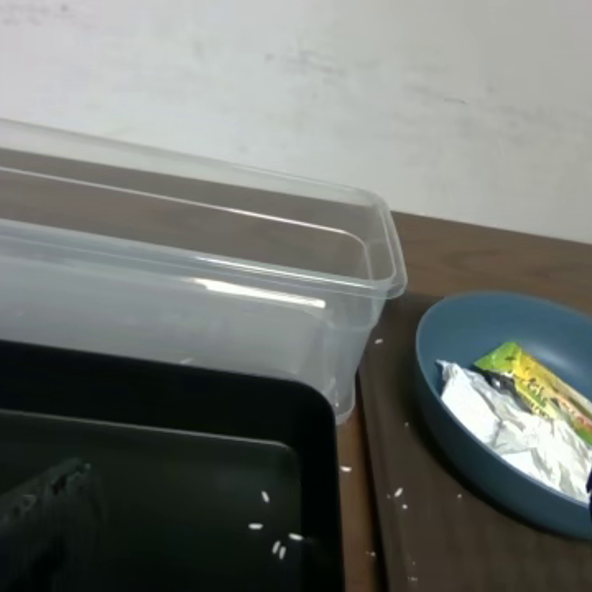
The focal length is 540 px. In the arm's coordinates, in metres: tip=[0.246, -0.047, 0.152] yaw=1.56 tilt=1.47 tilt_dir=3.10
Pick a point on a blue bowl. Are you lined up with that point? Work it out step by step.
Blue bowl: pixel (472, 321)
Spot straight below the gripper: below the picture
Offset right in the picture ~ 0.136 m
Offset up in the picture ~ 0.272 m
Picture right, in the arm's axes = (cos(yaw), sin(yaw)) = (cos(1.56), sin(1.56)) = (0.011, 1.000)
Picture up, in the arm's axes = (-sin(yaw), cos(yaw)) = (-1.000, 0.011)
Move = offset right * picture right + offset up * picture up = 0.136 * (0.011, 1.000) + 0.272 * (-1.000, 0.011) = (-0.271, 0.139) m
Goal = tip + move = (0.246, -0.047) + (-0.271, 0.139) = (-0.025, 0.092) m
Distance to move = sqrt((-0.271)**2 + 0.139**2) = 0.305 m
Lined up (within 0.02 m)? 0.305 >= 0.02, so no
